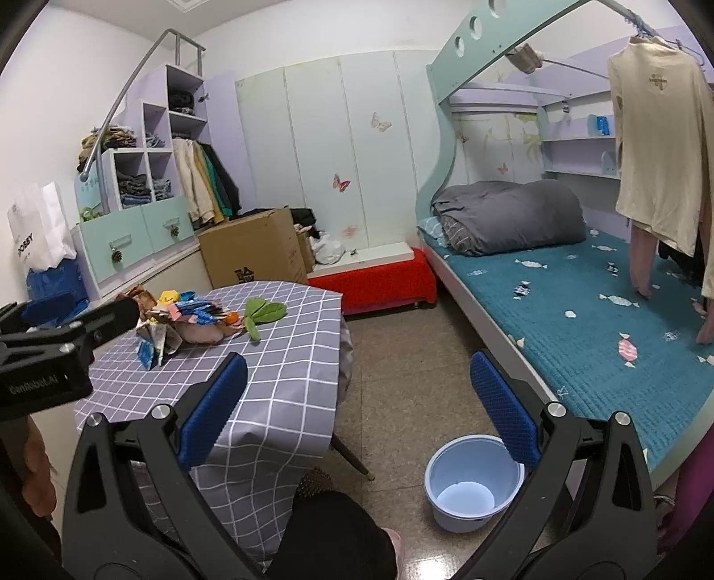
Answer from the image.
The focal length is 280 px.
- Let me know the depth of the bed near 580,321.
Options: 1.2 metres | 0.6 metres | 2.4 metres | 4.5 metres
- 0.6 metres
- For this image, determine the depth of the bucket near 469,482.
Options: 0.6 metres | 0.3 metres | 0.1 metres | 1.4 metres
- 0.6 metres
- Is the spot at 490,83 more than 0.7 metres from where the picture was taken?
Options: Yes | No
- Yes
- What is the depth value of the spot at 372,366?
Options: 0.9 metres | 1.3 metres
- 1.3 metres
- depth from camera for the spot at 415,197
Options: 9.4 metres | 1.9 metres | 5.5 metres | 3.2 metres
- 1.9 metres
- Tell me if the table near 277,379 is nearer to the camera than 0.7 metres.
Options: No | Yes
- Yes
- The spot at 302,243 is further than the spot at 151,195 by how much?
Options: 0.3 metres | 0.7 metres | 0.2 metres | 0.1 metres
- 0.7 metres
